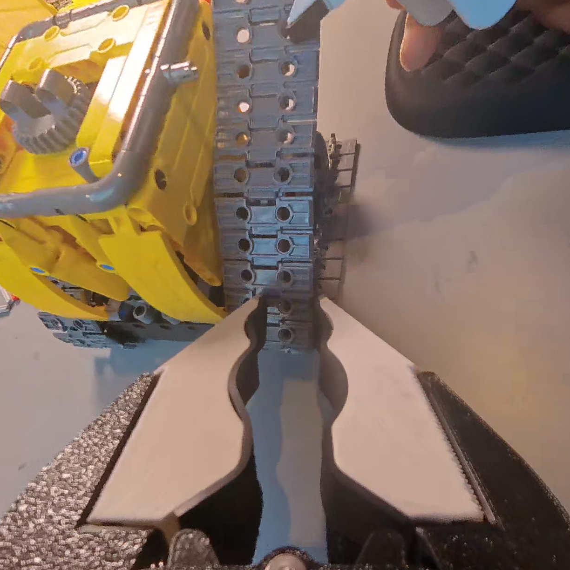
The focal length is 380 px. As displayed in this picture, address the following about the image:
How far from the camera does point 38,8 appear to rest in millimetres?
282

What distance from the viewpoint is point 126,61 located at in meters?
0.134

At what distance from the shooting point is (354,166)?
9.33 inches

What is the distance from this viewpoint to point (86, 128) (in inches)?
4.95

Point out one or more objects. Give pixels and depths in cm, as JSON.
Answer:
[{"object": "yellow brick-built vehicle", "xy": [82, 143], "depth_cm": 12.4}, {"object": "grey table", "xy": [552, 303], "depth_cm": 16.4}, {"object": "dark gear", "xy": [50, 119], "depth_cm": 12.9}]

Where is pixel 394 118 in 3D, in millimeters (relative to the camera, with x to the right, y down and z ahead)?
(68, -98, 245)

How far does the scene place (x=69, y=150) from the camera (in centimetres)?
13.2

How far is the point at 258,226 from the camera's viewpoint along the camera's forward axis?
148 mm

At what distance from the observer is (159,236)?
0.401ft

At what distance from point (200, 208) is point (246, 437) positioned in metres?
0.094

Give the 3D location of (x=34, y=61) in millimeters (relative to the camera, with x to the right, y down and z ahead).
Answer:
(-90, -78, 153)

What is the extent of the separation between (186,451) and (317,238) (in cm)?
13.0

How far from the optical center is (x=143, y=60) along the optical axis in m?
0.131
